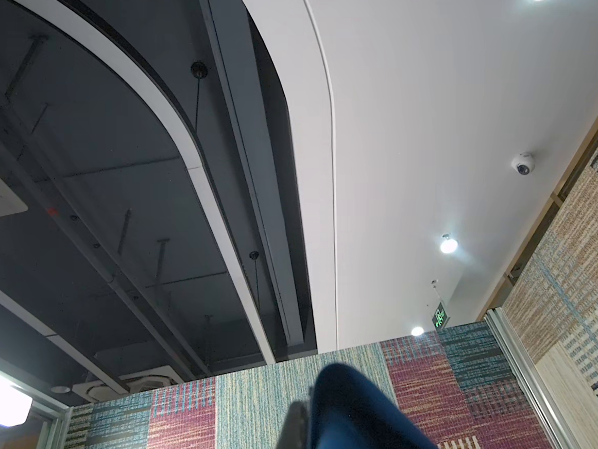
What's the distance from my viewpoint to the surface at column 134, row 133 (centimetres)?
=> 255.2 centimetres
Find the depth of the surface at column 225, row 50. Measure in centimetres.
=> 188.2 centimetres
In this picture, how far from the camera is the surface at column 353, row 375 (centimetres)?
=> 10.2 centimetres
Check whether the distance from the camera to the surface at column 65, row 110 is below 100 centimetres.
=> no
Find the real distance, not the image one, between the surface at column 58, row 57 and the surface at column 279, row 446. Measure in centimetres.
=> 272.2 centimetres
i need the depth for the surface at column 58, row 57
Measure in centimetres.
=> 216.8 centimetres
